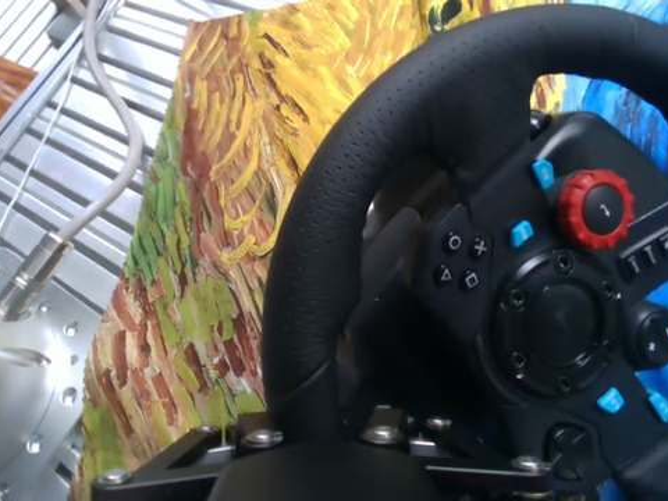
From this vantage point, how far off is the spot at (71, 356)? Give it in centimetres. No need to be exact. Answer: 55 cm
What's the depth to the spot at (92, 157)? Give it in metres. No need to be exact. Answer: 0.66 m
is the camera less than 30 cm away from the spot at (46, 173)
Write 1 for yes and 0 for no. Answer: 0
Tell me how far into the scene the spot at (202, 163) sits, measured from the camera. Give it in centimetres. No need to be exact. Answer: 62 cm
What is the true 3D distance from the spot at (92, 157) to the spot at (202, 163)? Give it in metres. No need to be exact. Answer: 0.13 m
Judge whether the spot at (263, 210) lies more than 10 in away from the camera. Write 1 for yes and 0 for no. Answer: 1
